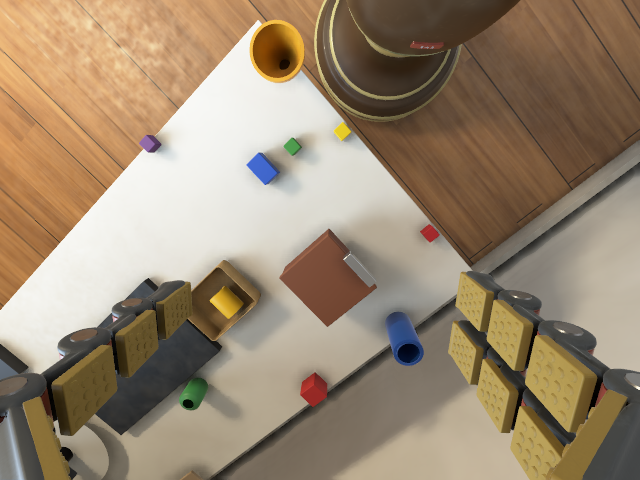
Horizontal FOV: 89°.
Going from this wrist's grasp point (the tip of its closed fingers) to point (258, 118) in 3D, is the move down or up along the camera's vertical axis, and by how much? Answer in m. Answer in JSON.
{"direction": "up", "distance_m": 0.299}

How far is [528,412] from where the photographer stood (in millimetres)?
104

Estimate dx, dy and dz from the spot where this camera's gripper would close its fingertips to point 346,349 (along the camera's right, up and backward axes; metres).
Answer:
(0.068, -0.252, -0.680)

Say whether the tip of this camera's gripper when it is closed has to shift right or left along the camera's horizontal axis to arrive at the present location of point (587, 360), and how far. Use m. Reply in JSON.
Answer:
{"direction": "right", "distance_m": 0.072}

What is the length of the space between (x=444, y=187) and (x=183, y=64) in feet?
4.079

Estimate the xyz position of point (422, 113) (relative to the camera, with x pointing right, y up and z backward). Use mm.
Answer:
(434, 536, -1378)

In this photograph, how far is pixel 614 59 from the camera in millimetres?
1292

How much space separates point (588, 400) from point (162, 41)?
5.595ft

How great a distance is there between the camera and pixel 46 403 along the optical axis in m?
0.090

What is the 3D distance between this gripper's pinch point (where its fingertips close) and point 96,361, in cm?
9.5

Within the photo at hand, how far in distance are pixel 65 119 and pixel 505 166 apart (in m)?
1.960

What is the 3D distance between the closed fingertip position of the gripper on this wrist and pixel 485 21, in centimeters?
62.9

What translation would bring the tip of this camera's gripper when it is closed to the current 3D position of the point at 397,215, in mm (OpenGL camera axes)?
(178, 89, -585)

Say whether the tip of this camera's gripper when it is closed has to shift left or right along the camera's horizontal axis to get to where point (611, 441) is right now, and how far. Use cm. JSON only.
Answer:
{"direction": "right", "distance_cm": 5.5}

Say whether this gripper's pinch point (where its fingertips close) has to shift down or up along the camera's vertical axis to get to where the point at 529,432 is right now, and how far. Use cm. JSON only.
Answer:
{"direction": "down", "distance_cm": 2.7}

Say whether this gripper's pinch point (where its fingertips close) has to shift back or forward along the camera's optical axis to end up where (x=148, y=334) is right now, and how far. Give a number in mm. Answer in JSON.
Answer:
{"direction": "back", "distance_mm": 37}

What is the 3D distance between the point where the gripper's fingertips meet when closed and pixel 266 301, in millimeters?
682

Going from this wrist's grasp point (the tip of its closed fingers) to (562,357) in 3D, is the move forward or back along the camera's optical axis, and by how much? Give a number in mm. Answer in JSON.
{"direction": "back", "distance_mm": 76}

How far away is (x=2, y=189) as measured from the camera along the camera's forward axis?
5.107ft

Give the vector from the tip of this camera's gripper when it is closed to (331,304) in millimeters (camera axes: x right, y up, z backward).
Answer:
(24, -106, -533)
